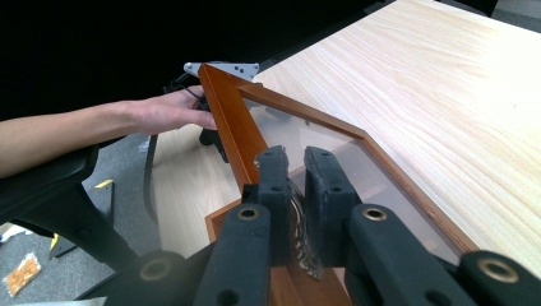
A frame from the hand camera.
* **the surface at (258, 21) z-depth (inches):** 28
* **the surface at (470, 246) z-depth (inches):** 9
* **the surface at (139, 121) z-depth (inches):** 15
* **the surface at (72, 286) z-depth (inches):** 48
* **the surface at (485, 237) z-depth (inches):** 10
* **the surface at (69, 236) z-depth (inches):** 19
